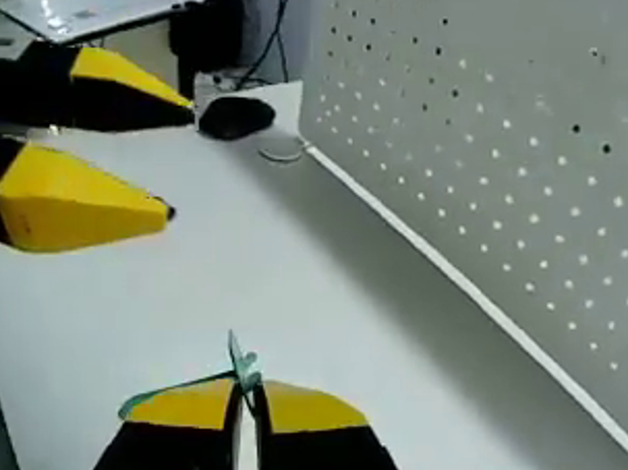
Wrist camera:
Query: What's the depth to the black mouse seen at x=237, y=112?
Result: 52.7 cm
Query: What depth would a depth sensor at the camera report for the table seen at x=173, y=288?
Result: 33.5 cm
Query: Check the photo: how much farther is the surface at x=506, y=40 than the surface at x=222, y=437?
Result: 19.0 cm
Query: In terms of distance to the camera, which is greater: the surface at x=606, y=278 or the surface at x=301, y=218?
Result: The surface at x=301, y=218
